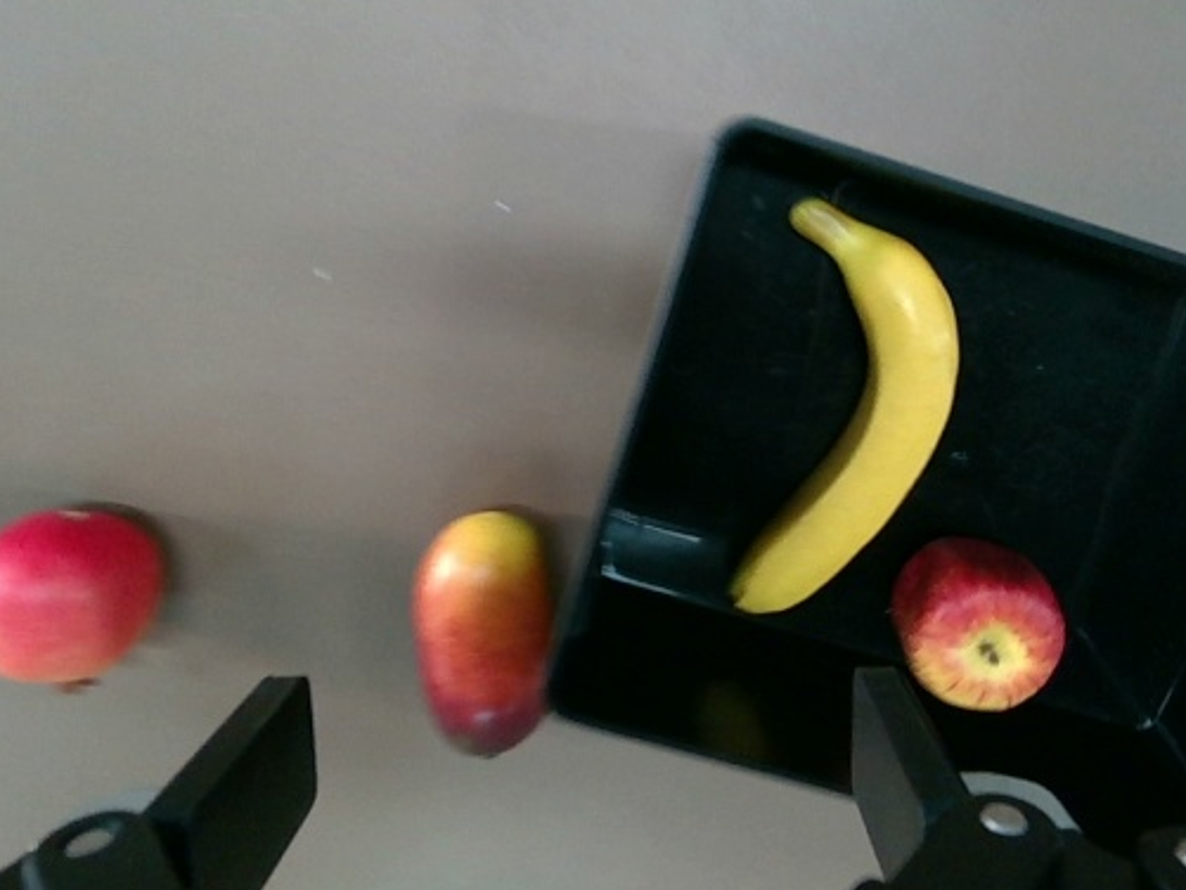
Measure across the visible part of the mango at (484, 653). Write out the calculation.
Actual span ≈ 11.3 cm
Endpoints: (484, 512), (484, 756)
Span in pixels = 756 - 512 = 244 px
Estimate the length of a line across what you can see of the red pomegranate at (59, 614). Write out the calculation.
Actual span ≈ 7.9 cm
Endpoints: (59, 507), (59, 685)
Span in pixels = 685 - 507 = 178 px
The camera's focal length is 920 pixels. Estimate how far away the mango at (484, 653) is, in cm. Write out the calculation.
Depth = focal length × actual span / span in pixels = 920 × 11.3 / 244 = 42.6 cm
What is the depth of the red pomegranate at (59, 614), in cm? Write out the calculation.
Depth = focal length × actual span / span in pixels = 920 × 7.9 / 178 = 40.8 cm
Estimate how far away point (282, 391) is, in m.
0.43
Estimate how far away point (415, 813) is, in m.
0.49
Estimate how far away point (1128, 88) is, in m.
0.38
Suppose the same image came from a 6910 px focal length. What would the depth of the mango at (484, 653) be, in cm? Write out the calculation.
Depth = focal length × actual span / span in pixels = 6910 × 11.3 / 244 = 320.0 cm
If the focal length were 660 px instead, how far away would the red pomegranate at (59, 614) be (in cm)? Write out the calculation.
Depth = focal length × actual span / span in pixels = 660 × 7.9 / 178 = 29.3 cm
